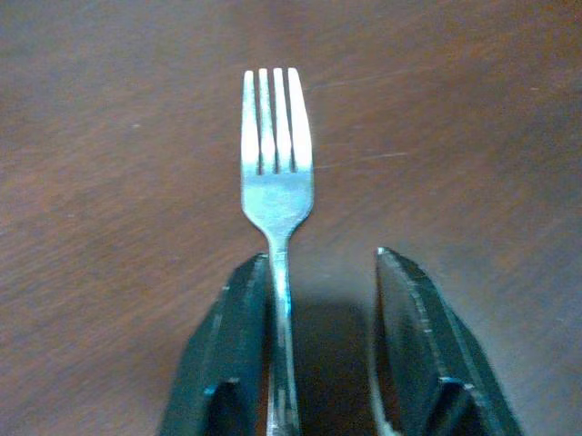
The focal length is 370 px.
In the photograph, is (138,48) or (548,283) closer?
(548,283)

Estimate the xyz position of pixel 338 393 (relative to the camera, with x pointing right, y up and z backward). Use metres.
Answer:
(0.011, -0.044, -0.093)

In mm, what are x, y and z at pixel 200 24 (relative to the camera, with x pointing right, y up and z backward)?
(-38, 80, -154)

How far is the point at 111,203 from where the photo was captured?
0.401 ft

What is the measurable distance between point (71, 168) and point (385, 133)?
10.9 cm

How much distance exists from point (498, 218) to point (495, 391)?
0.213ft

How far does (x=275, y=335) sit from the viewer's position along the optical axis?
0.09 meters

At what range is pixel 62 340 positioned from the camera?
10.5 centimetres

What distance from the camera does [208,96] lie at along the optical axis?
0.14 m

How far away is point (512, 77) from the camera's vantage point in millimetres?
134

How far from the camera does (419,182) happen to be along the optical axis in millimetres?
119

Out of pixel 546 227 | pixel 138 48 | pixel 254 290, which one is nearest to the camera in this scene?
pixel 254 290

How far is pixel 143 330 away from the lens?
0.342 feet

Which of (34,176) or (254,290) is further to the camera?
(34,176)

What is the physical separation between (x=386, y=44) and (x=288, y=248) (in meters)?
0.09

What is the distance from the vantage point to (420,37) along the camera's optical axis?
14.4cm

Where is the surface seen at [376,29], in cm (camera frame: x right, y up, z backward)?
(3.3, 7.4, -14.7)

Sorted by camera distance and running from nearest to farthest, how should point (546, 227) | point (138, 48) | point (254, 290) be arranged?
point (254, 290) < point (546, 227) < point (138, 48)

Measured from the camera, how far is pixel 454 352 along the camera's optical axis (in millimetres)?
67

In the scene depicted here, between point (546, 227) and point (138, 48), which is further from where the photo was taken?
point (138, 48)

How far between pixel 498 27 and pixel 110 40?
0.16 metres

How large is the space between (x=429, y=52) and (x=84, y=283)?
144 millimetres
